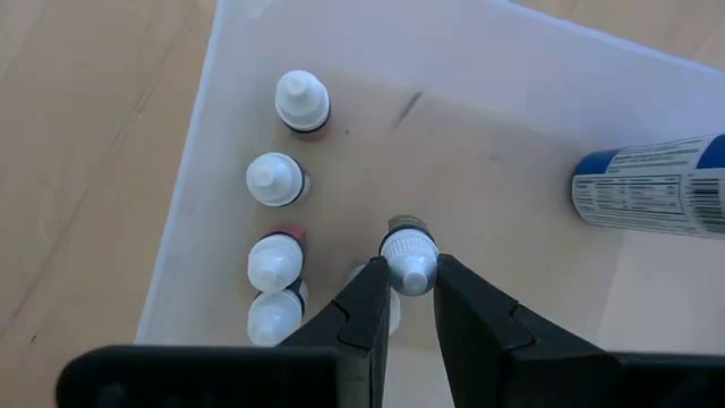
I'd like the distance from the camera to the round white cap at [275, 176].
I'd say 11 centimetres.

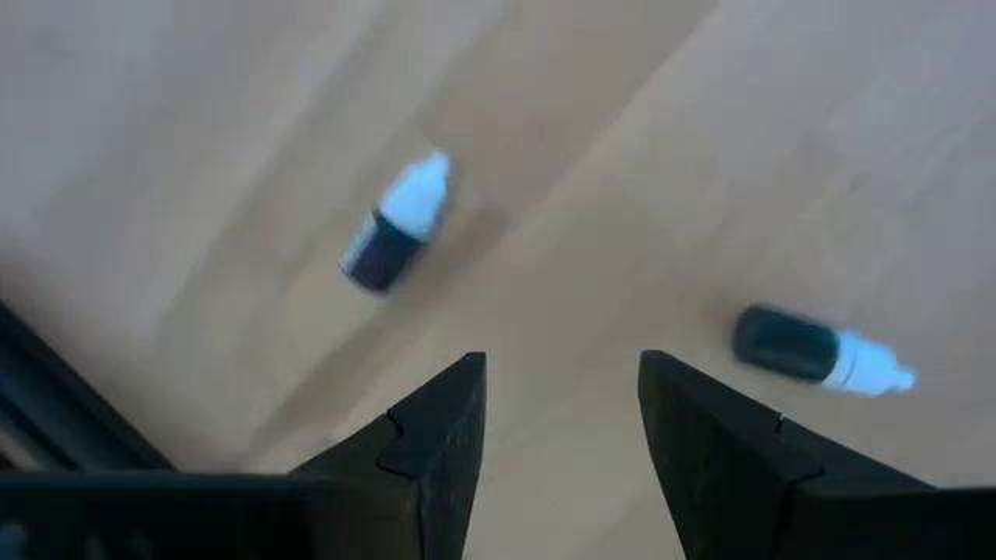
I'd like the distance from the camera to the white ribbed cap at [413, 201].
I'd say 16 centimetres.

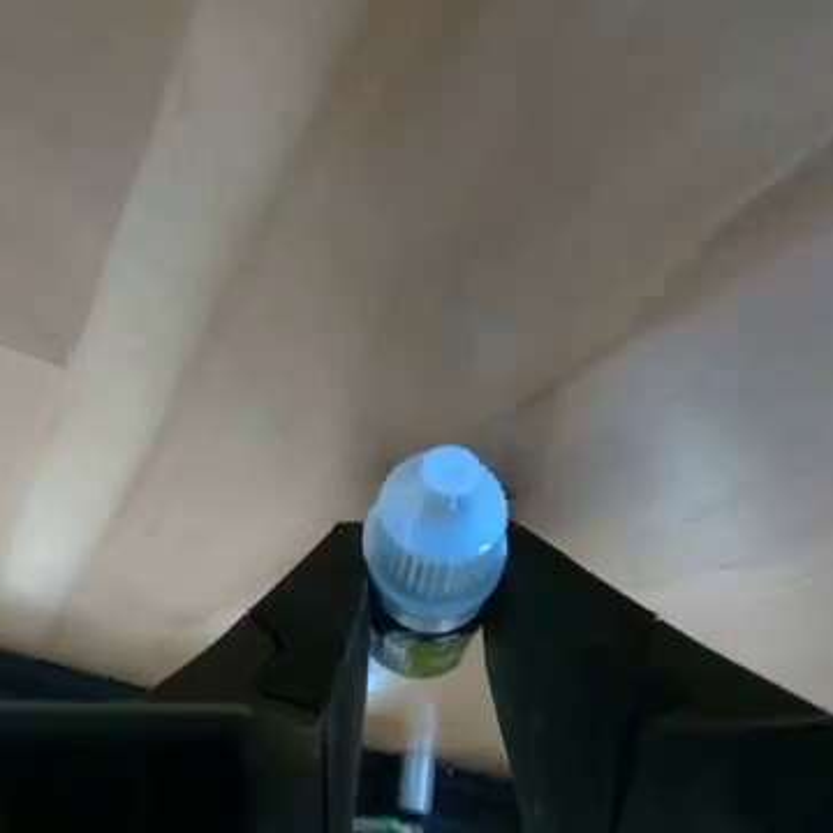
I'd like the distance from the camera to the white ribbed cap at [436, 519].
I'd say 8 centimetres.

